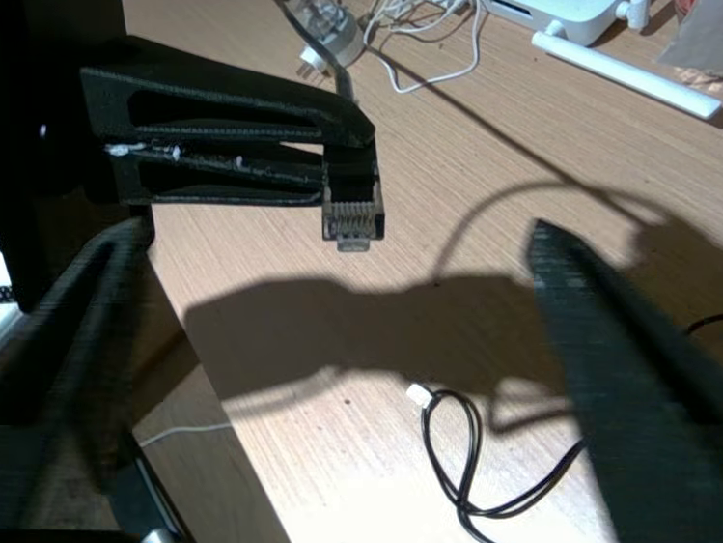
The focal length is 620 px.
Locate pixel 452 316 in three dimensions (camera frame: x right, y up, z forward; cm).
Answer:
(6.6, -3.4, 48.4)

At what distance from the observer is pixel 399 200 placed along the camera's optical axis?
55.7 centimetres

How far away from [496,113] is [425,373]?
0.233 m

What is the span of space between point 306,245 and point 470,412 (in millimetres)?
227

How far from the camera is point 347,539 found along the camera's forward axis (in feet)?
1.460

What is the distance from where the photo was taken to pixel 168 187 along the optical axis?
15.4 centimetres

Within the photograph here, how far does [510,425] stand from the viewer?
0.428 m

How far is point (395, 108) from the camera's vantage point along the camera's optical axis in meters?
0.611

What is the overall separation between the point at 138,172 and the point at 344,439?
1.203 feet

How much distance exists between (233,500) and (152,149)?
4.409 feet

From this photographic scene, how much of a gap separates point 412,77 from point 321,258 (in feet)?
0.663

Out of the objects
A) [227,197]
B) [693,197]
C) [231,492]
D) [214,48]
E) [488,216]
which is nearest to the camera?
[227,197]

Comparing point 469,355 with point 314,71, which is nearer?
point 469,355

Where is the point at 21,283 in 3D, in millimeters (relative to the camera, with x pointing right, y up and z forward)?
(-93, -3, 161)

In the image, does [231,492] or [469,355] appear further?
[231,492]

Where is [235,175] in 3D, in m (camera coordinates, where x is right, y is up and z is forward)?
(-0.031, 0.023, 0.147)

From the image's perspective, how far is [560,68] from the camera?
0.535 meters

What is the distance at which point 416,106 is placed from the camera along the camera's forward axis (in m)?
0.597

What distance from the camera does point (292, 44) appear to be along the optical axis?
0.739 meters

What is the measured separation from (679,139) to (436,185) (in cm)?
17.9

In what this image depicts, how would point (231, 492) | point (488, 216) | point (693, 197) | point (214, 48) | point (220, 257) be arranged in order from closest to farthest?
point (693, 197) → point (488, 216) → point (220, 257) → point (214, 48) → point (231, 492)

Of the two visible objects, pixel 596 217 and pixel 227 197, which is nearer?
pixel 227 197

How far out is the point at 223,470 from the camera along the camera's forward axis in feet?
4.605
